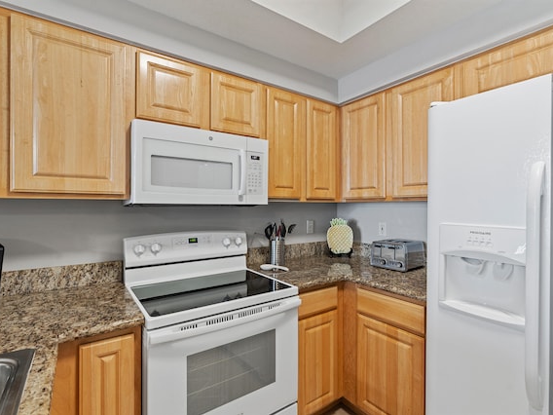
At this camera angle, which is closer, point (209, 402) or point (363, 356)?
point (209, 402)

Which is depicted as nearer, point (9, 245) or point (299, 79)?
point (9, 245)

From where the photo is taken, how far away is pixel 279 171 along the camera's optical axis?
204cm

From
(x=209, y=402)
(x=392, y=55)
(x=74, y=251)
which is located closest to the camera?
(x=209, y=402)

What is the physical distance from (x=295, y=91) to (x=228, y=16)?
0.69m

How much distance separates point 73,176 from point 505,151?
69.1 inches

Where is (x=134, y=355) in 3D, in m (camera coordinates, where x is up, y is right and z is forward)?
(-0.59, -0.56, 1.21)

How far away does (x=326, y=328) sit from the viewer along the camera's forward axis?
71.4 inches

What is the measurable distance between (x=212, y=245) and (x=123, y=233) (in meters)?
0.52

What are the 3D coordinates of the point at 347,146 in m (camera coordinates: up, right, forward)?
(0.47, 0.54, 2.34)

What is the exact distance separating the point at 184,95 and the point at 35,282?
1208mm

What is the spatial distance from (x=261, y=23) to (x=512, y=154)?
1411 millimetres

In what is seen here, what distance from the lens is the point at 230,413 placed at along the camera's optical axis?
137 centimetres

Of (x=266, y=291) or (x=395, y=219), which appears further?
(x=395, y=219)

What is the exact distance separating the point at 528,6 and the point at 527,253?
4.17 ft

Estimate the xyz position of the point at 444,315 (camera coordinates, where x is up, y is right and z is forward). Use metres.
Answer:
(-0.45, 0.70, 1.28)

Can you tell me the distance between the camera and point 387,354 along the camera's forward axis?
5.42 feet

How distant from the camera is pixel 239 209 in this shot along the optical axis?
2202 millimetres

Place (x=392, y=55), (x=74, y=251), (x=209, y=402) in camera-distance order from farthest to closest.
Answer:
(x=392, y=55) → (x=74, y=251) → (x=209, y=402)

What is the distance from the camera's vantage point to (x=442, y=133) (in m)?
1.27

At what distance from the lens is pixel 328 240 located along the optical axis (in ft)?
8.26

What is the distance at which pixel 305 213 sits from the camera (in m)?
2.55

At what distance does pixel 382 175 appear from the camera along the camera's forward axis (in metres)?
2.09
